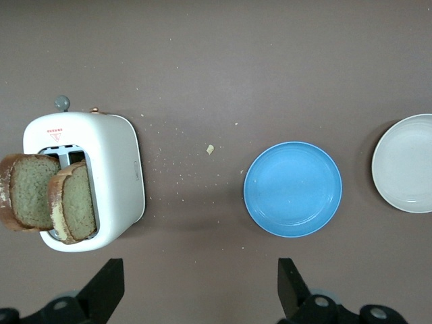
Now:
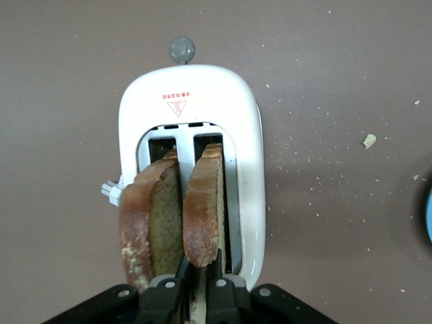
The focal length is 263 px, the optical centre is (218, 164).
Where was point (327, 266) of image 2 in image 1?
[193, 236]
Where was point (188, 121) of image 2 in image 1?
[63, 144]
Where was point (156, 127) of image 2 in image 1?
[46, 148]
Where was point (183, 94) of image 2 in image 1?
[58, 130]
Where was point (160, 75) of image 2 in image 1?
[46, 119]
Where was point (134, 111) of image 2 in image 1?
[31, 140]
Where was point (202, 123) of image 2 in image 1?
[72, 145]
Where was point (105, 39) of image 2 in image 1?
[28, 84]
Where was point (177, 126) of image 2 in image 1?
[58, 147]
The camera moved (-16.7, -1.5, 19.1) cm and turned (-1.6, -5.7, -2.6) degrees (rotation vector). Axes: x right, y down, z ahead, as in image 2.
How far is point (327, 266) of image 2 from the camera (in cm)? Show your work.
In image 1: (193, 236)
Lens distortion: small
Without the rotation = (193, 236) rotated by (1.6, 5.7, 2.6) degrees = (216, 227)
Shift in x = 216 - 327 = -111 px
Pixels from centre = 216 - 218 = -2 px
Depth = (focal length * move right - pixels from centre * move ahead) / shift = (263 * (-16.7) - (-2) * 19.1) / (-111) = (-4392.1 - (-38.2)) / (-111) = -4353.9 / (-111) = 39.2 cm
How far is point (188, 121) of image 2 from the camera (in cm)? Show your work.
In image 1: (63, 144)
Lens distortion: small
Without the rotation = (63, 144) rotated by (1.6, 5.7, 2.6) degrees = (97, 132)
Shift in x = 97 - 188 = -91 px
Pixels from centre = 97 - 218 = -121 px
Depth = (focal length * move right - pixels from centre * move ahead) / shift = (263 * (-16.7) - (-121) * 19.1) / (-91) = (-4392.1 - (-2311.1)) / (-91) = -2081 / (-91) = 22.9 cm
